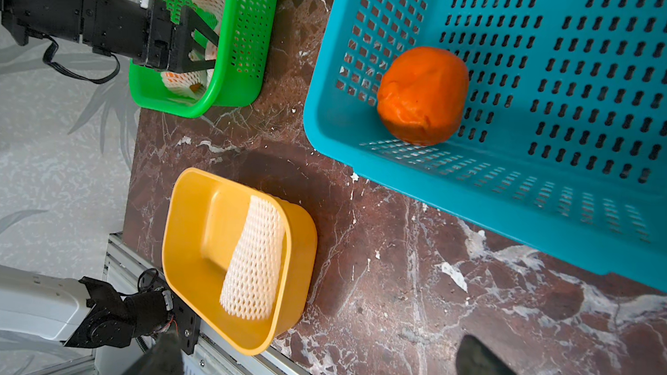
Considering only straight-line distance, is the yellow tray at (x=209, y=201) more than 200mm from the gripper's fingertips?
Yes.
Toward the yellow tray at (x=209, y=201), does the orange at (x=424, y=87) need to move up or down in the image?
Down.
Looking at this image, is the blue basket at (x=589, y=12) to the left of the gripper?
No.
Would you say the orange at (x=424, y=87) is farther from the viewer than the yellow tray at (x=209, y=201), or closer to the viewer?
Closer.
